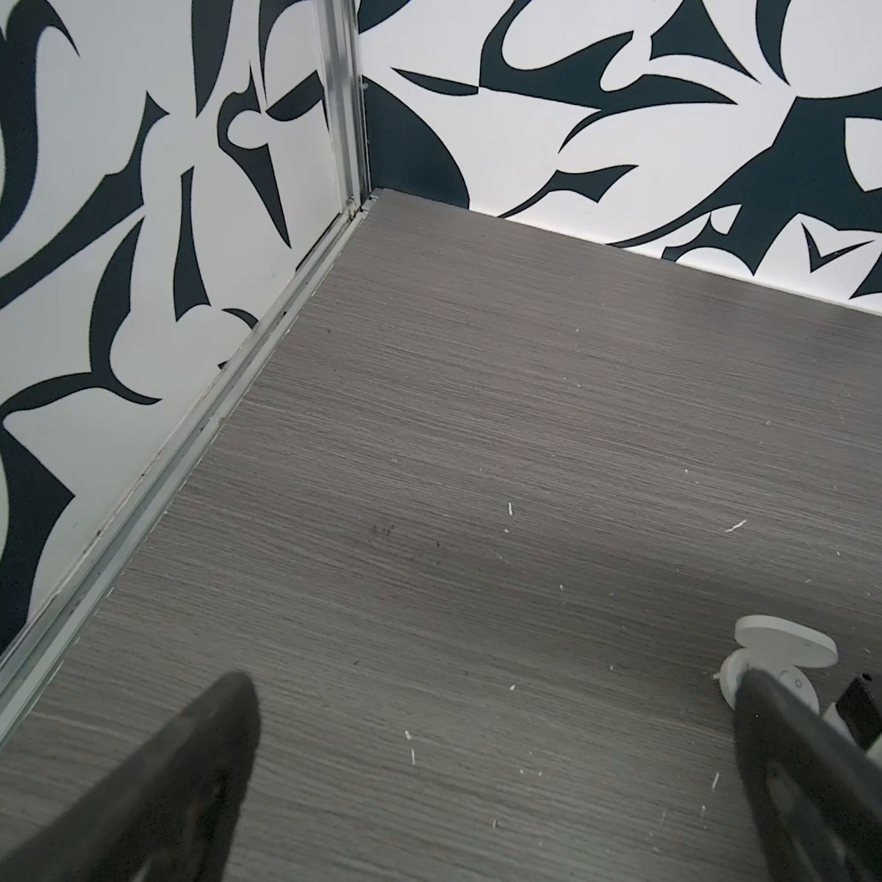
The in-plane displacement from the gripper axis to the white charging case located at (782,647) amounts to 19.1 cm to the right and 17.7 cm down.
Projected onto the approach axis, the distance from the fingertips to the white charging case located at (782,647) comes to 15.9 cm.
